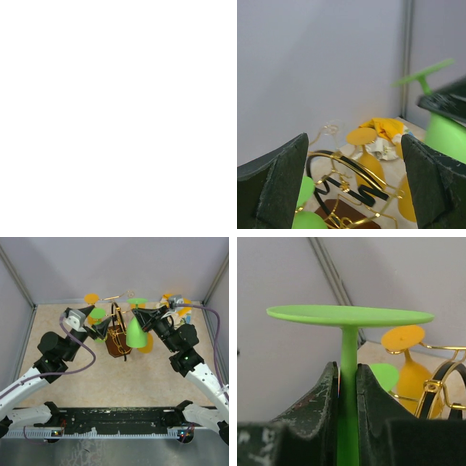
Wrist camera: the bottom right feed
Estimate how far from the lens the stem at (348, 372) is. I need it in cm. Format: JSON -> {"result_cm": 12.8}
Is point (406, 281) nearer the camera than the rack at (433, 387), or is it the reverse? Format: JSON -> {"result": "rack at (433, 387)"}
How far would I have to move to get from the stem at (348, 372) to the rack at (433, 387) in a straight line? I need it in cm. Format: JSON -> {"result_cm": 21.3}
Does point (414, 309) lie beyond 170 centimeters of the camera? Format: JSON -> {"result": false}
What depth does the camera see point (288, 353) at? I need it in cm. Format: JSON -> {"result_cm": 90.2}
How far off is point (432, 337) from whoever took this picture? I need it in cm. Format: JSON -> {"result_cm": 82.3}
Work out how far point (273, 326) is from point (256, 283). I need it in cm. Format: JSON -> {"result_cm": 13.5}
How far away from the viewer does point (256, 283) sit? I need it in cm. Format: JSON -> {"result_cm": 79.5}
